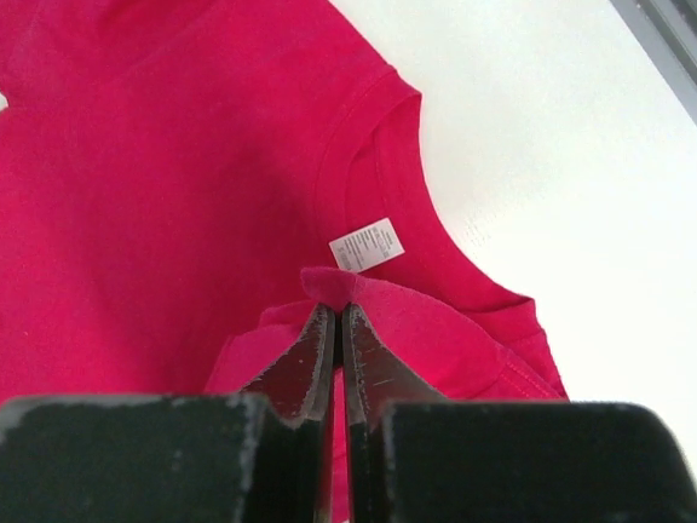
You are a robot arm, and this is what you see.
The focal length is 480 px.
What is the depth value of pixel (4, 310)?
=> 33.6 cm.
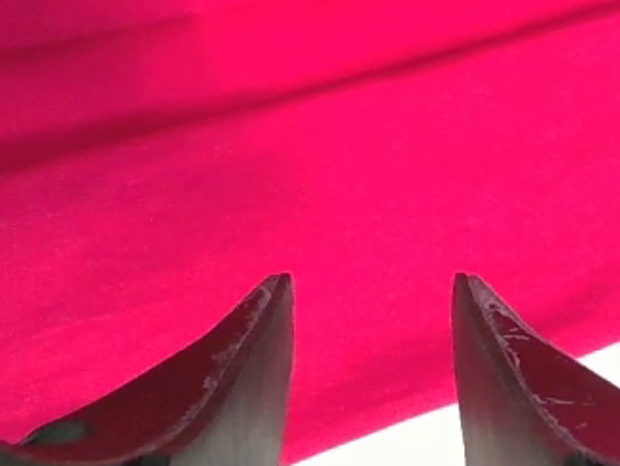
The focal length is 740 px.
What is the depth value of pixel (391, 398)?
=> 21.2 cm.
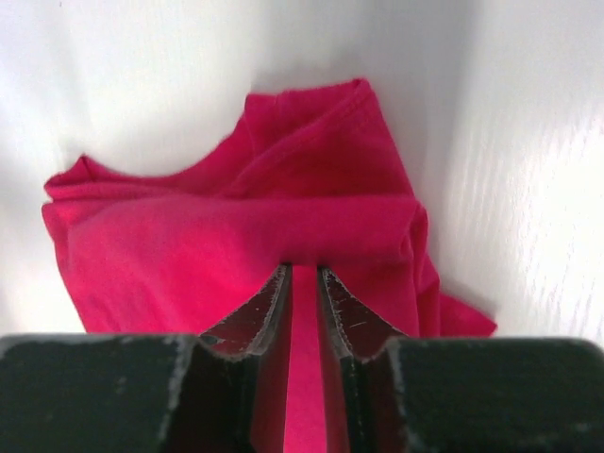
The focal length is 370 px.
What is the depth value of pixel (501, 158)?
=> 14.7 cm.
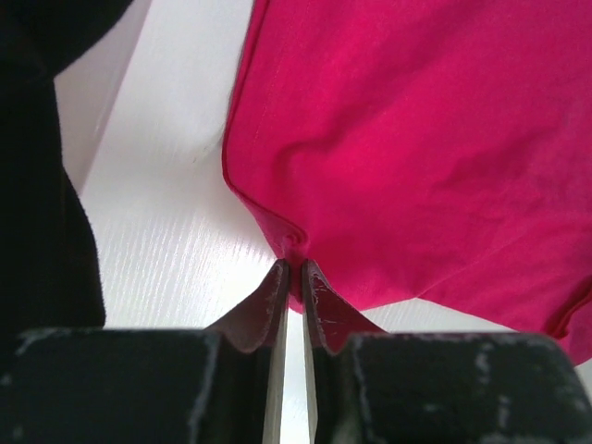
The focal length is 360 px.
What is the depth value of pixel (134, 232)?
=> 18.7 cm.
